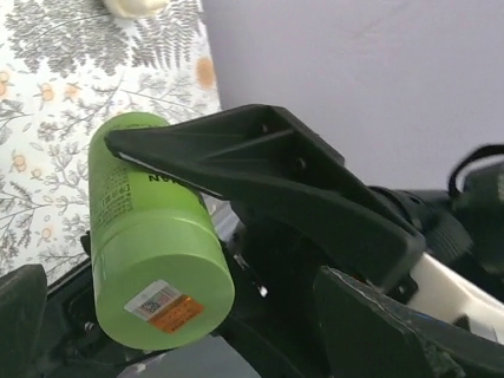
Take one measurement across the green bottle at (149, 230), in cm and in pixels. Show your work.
Real size ≈ 4.5 cm
Opposite edges: (90, 249), (206, 212)
Apparent size = √((206 - 90)² + (249 - 212)²) = 122 px
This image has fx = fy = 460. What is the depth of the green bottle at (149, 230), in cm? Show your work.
Depth = focal length × real size / apparent size = 460 × 4.5 / 122 = 17.0 cm
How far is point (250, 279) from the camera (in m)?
0.232
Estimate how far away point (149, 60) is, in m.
0.512
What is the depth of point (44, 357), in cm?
42.5
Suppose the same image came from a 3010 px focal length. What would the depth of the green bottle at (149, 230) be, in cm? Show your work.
Depth = focal length × real size / apparent size = 3010 × 4.5 / 122 = 111.0 cm
